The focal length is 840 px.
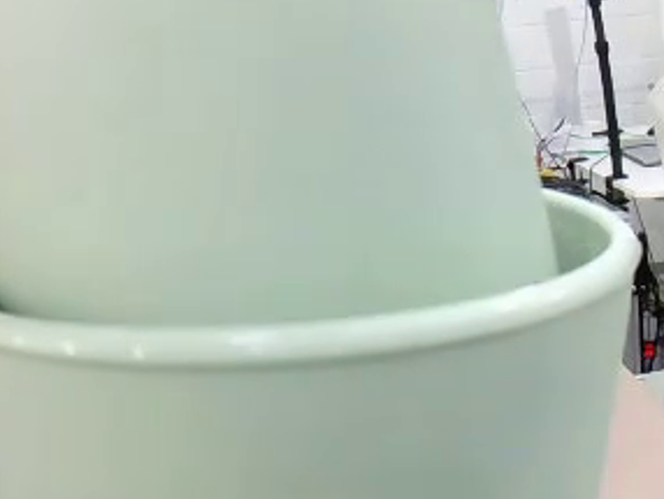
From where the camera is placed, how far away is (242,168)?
2.53 inches

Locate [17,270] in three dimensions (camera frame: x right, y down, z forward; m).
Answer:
(-0.027, 0.002, 0.070)

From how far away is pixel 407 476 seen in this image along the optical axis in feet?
0.215

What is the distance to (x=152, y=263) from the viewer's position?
0.216 ft

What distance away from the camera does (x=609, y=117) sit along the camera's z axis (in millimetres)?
2381

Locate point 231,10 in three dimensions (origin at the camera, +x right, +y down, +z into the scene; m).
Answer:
(-0.007, -0.018, 0.061)

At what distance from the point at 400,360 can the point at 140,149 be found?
2.5cm

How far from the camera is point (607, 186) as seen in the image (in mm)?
2218

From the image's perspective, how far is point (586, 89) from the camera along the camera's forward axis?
324.6cm

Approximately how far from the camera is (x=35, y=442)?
0.066 meters

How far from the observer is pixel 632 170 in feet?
7.570

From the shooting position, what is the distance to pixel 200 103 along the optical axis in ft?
0.205

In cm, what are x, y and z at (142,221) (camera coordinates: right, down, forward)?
(-1.5, -0.2, 6.5)
